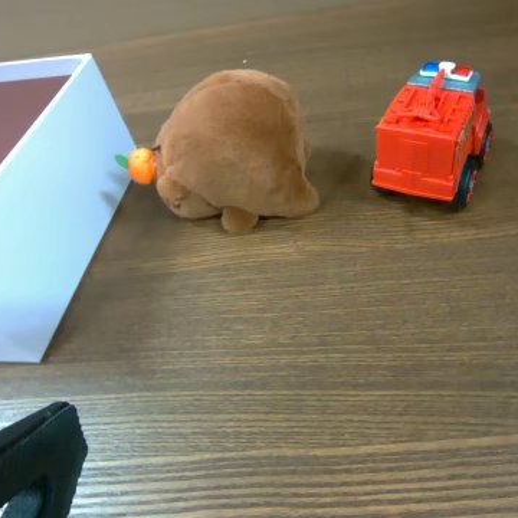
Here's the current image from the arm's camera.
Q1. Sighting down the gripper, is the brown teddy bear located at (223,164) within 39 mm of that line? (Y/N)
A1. N

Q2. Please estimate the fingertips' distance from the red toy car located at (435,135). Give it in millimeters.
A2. Approximately 198 mm

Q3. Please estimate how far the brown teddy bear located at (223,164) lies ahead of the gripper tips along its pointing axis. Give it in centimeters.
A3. Approximately 20.1 cm

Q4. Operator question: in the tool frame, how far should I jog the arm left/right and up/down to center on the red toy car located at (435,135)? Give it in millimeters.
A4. Right: 67 mm / up: 26 mm

